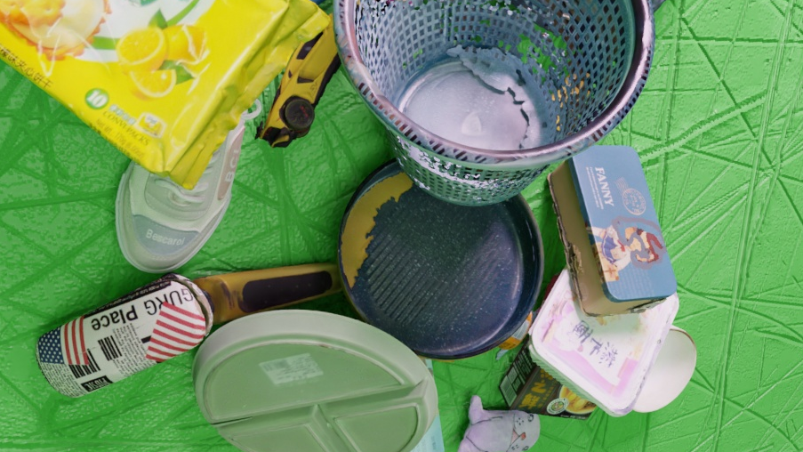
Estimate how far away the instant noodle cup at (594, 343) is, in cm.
86.8
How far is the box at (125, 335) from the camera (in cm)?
68.2
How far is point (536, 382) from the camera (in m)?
0.909
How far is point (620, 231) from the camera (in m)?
0.805
